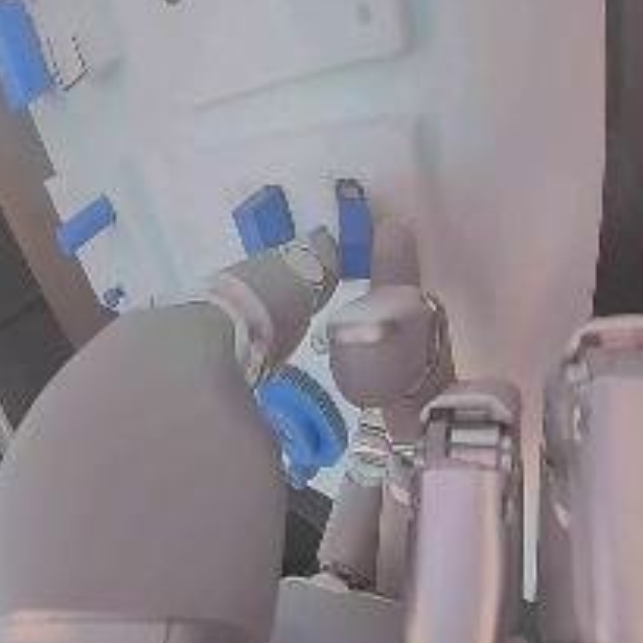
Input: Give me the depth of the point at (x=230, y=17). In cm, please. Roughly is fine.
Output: approximately 13 centimeters
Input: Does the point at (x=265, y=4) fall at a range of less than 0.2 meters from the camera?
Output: yes
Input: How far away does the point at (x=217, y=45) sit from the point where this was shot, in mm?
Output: approximately 140 millimeters
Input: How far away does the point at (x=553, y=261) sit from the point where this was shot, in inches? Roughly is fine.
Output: approximately 5 inches
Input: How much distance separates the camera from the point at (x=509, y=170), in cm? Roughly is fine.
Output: approximately 11 centimeters
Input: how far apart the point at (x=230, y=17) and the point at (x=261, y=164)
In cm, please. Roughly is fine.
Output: approximately 5 centimeters
